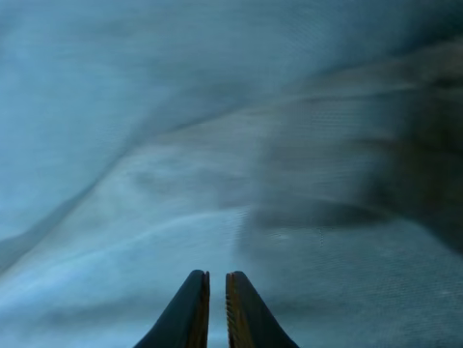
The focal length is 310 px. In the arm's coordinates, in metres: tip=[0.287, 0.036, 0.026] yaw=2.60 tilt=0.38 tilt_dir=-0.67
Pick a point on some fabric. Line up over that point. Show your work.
Fabric: at (155, 138)
Where the gripper would land: (251, 225)
Error right in the picture ≈ -0.045 m
Error up in the picture ≈ 0.032 m
Picture right, in the arm's axes = (cos(yaw), sin(yaw)) = (cos(2.60), sin(2.60)) = (-0.857, 0.516)
Picture up, in the arm's axes = (-sin(yaw), cos(yaw)) = (-0.516, -0.857)
Move = error right × picture right + error up × picture up = -0.045 × (-0.857, 0.516) + 0.032 × (-0.516, -0.857) = (0.022, -0.051) m
Goal = tip + move = (0.287, 0.036) + (0.022, -0.051) = (0.309, -0.015) m
Distance to move = √(0.022² + (-0.051)²) = 0.056 m
Lined up already (within 0.02 m)? 0.056 ≥ 0.02, so no
